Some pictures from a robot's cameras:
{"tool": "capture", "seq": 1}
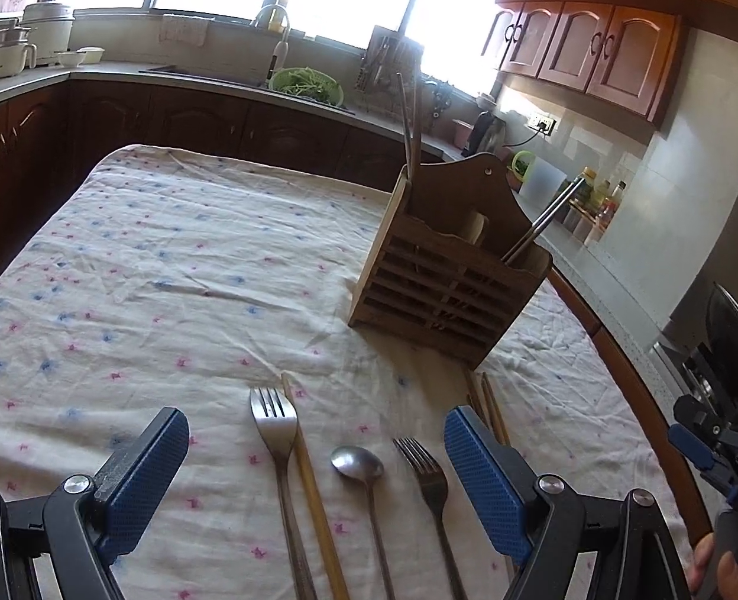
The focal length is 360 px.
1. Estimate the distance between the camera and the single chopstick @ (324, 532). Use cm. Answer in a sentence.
Seen from the camera, the single chopstick @ (324, 532) lies at a depth of 17.5 cm.
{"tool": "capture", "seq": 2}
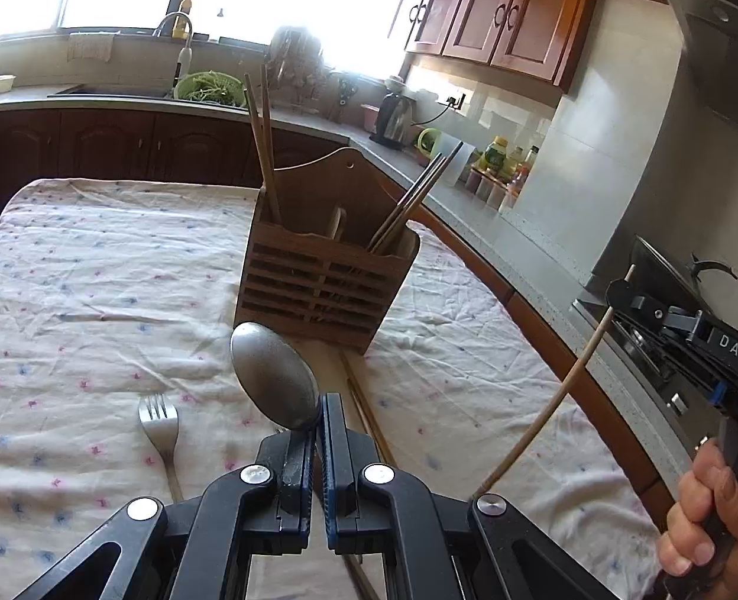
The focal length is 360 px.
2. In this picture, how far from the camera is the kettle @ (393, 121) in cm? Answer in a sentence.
The estimated depth of the kettle @ (393, 121) from the camera is 137.0 cm.
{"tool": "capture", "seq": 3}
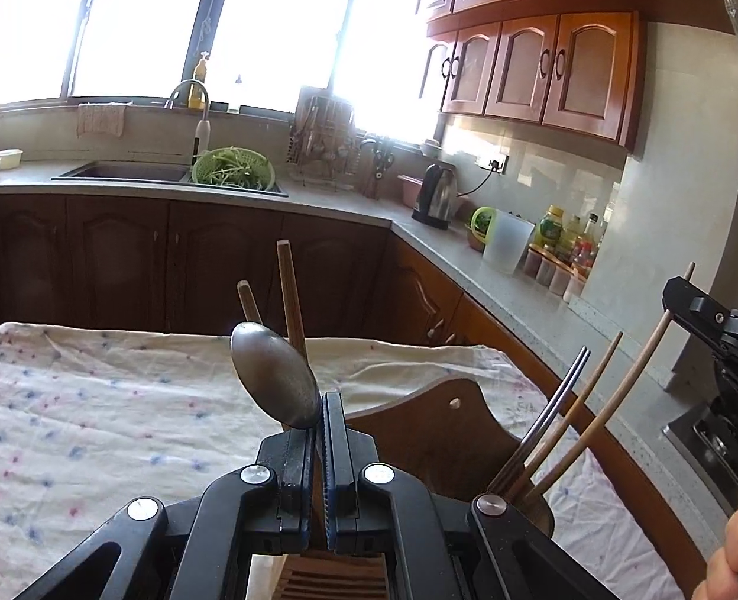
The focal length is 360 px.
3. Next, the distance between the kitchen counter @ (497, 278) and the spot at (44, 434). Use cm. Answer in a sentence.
The vector from the kitchen counter @ (497, 278) to the spot at (44, 434) has a length of 96.5 cm.
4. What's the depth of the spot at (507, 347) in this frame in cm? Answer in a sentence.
In camera coordinates, the spot at (507, 347) has a depth of 70.6 cm.
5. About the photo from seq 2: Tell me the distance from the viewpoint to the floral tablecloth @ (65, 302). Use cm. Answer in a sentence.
In camera coordinates, the floral tablecloth @ (65, 302) has a depth of 26.0 cm.
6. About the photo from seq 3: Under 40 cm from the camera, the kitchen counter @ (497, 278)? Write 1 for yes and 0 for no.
0
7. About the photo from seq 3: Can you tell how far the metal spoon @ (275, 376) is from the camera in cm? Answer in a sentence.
The metal spoon @ (275, 376) has a depth from the camera of 9.3 cm.
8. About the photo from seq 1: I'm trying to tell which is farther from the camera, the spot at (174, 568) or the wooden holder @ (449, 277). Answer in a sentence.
Comparing how far the spot at (174, 568) and the wooden holder @ (449, 277) are from the camera, the farther is the wooden holder @ (449, 277).
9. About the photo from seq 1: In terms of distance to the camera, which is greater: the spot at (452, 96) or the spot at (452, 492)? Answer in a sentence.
Comparing the spot at (452, 96) with the spot at (452, 492), the object at greater depth is the spot at (452, 96).
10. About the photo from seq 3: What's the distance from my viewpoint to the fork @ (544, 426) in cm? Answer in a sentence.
From where the picture was taken, the fork @ (544, 426) is about 20.2 cm away.
